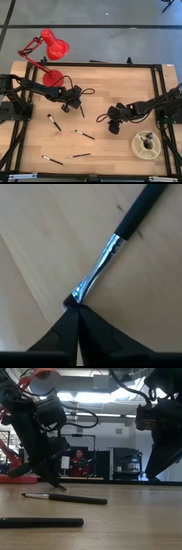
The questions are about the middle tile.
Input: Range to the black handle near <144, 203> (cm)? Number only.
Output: 8.2
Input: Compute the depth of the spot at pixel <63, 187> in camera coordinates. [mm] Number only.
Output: 96
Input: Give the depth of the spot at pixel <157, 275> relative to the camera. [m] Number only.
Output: 0.085
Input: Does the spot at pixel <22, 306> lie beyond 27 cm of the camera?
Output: no
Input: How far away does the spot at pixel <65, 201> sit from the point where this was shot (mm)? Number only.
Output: 96
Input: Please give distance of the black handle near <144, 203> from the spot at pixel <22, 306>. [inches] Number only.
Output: 3.5
